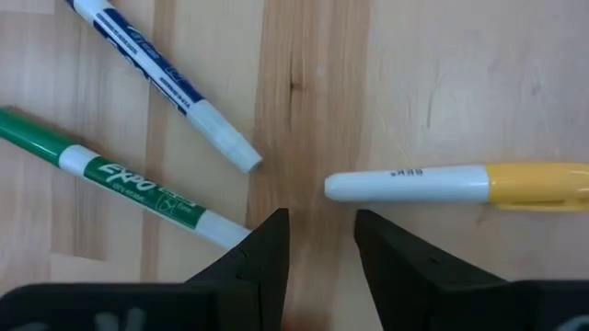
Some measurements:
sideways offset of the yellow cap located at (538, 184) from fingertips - Right: 0.060 meters
